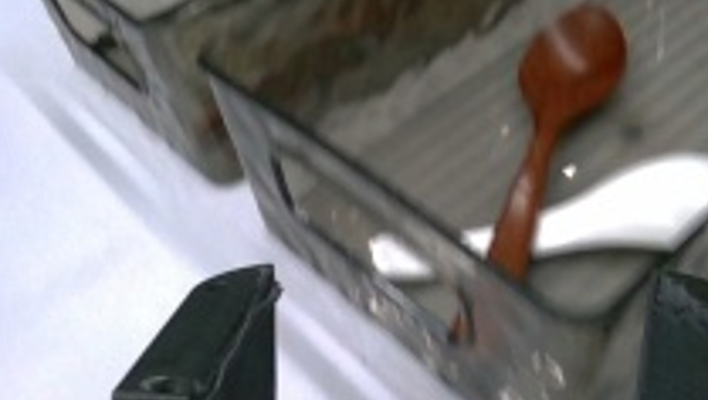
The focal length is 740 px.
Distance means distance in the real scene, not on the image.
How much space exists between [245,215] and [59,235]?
0.079 meters

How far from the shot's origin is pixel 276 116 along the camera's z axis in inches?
8.23

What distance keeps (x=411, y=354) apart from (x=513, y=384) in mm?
52

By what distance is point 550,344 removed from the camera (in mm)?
156

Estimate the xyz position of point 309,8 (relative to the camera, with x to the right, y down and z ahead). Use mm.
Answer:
(-16, -71, 282)

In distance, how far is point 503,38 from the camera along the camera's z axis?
1.099 ft

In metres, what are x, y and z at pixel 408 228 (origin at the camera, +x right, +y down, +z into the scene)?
(0.013, 0.007, 0.180)

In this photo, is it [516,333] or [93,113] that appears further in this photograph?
[93,113]

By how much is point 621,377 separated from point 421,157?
14.2cm

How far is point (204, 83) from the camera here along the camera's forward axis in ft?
0.898

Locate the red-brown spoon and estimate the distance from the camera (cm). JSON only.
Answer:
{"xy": [550, 113], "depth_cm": 28.2}

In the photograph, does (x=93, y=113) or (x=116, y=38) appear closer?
(x=116, y=38)

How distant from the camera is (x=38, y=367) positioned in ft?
0.845

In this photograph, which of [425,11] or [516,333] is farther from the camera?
[425,11]

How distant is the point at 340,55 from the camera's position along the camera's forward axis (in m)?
0.298

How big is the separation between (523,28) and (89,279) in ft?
0.708

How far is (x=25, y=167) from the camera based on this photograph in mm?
341

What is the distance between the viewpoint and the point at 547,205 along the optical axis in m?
0.268
